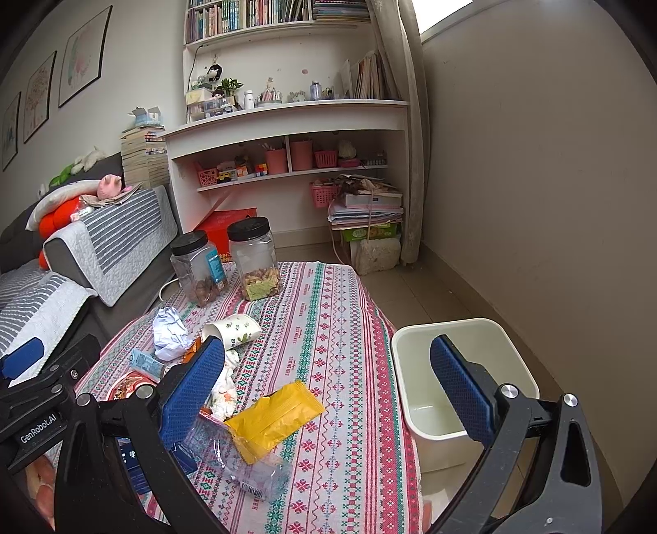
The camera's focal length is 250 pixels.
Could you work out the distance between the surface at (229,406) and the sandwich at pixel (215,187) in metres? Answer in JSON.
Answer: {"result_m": null}
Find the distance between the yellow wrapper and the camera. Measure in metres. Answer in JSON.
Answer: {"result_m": 0.282}
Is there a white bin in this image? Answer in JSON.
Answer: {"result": true}
